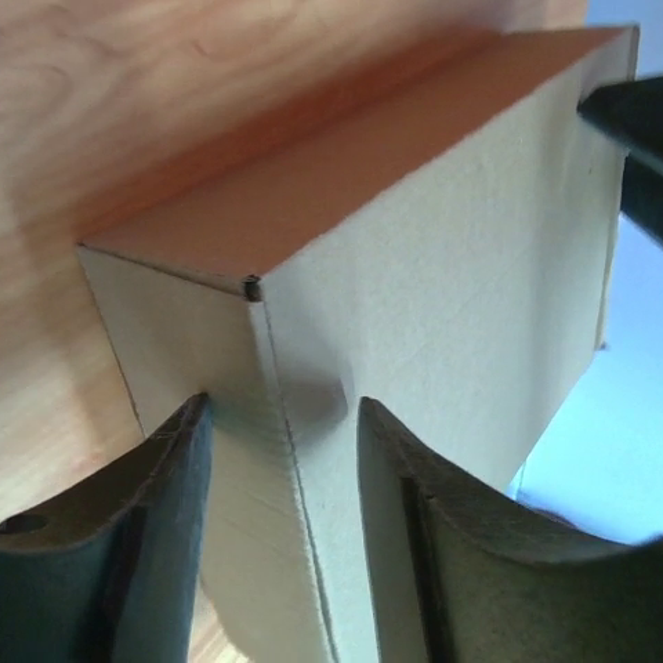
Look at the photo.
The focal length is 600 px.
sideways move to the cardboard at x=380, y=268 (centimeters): 2 to the right
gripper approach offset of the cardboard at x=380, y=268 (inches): 1
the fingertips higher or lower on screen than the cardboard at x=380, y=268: lower
